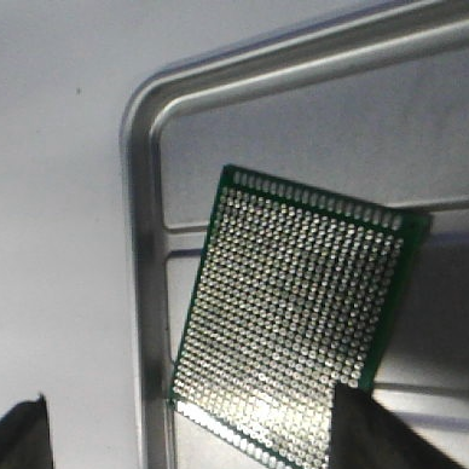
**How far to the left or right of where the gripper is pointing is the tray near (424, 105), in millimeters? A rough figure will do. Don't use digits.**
Right fifty-six millimetres

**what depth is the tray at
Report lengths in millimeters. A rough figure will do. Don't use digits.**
One hundred forty-three millimetres

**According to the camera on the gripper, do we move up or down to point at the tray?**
Up

